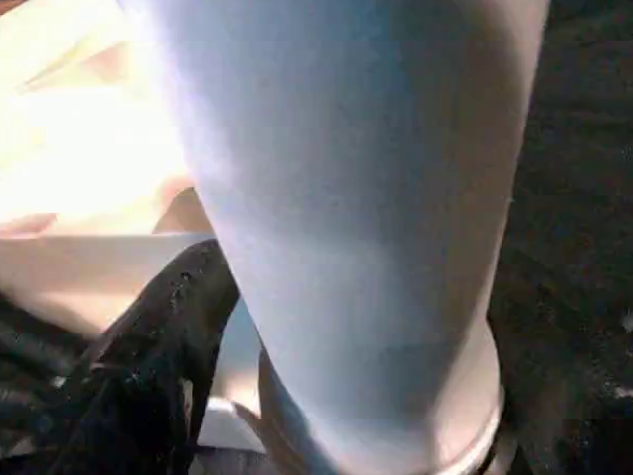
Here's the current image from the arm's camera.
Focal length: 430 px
The depth of point 517,356 is 7.3 cm.
From the viewpoint of this photo, point 538,426 is 6.8 cm away.
The distance separating point 503,310 and point 554,403 is roughly 1.7 cm.
Point 541,416 has a depth from the camera of 6.8 cm.
Taking depth into account, point 517,356 and point 503,327 are 0.5 cm apart.
distance from point 571,418 to point 541,416 is roughly 0.6 cm
